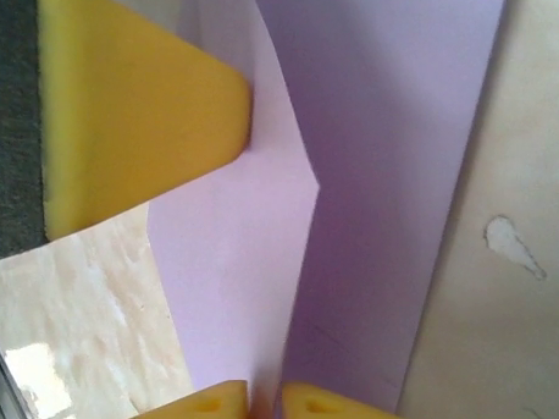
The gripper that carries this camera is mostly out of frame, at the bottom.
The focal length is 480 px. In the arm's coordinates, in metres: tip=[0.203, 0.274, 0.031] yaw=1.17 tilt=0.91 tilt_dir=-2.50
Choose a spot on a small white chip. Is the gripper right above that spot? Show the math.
Small white chip: at (513, 243)
Spot straight below the gripper: (332, 379)
Error right in the picture ≈ 0.037 m
Error up in the picture ≈ 0.032 m
Picture right, in the arm's axes = (cos(yaw), sin(yaw)) = (cos(1.17), sin(1.17)) = (0.390, 0.921)
Picture up, in the arm's axes = (-sin(yaw), cos(yaw)) = (-0.921, 0.390)
Move = error right × picture right + error up × picture up = 0.037 × (0.390, 0.921) + 0.032 × (-0.921, 0.390) = (-0.015, 0.047) m
Goal = tip + move = (0.203, 0.274) + (-0.015, 0.047) = (0.188, 0.321) m
Distance to move = √((-0.015)² + 0.047²) = 0.049 m
Lined up (within 0.02 m)? 0.049 ≥ 0.02, so no
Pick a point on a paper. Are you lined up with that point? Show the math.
Paper: at (385, 109)
Spot straight below the gripper: (332, 379)
Error right in the picture ≈ 0.013 m
Error up in the picture ≈ 0.058 m
Picture right, in the arm's axes = (cos(yaw), sin(yaw)) = (cos(1.17), sin(1.17)) = (0.390, 0.921)
Picture up, in the arm's axes = (-sin(yaw), cos(yaw)) = (-0.921, 0.390)
Move = error right × picture right + error up × picture up = 0.013 × (0.390, 0.921) + 0.058 × (-0.921, 0.390) = (-0.048, 0.035) m
Goal = tip + move = (0.203, 0.274) + (-0.048, 0.035) = (0.155, 0.309) m
Distance to move = √((-0.048)² + 0.035²) = 0.059 m
Lined up (within 0.02 m)? 0.059 ≥ 0.02, so no
